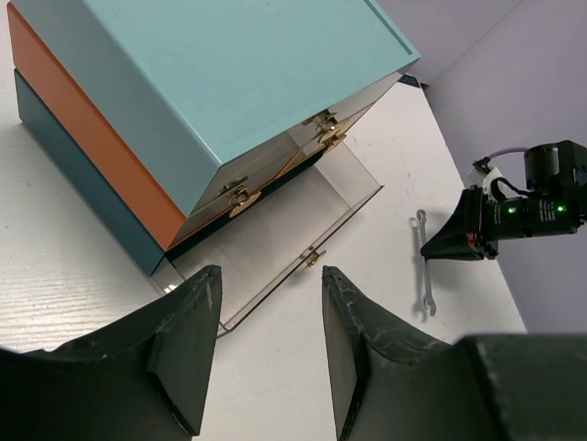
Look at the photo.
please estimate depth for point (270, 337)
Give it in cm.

46.6

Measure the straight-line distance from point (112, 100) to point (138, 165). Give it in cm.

5.0

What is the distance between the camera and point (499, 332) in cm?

68.3

